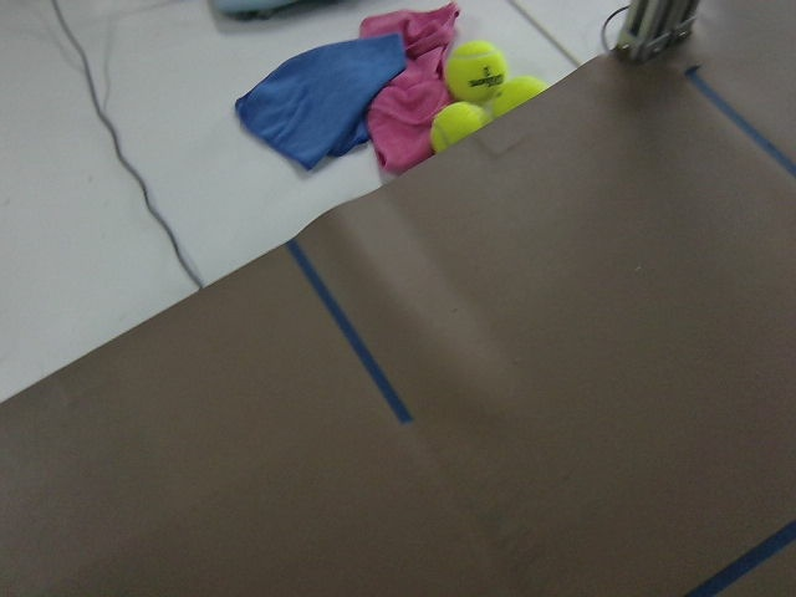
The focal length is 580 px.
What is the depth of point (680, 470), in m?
0.417
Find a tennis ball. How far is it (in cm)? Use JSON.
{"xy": [476, 69], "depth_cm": 66.1}
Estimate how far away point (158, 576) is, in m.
0.423
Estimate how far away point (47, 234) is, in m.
0.655
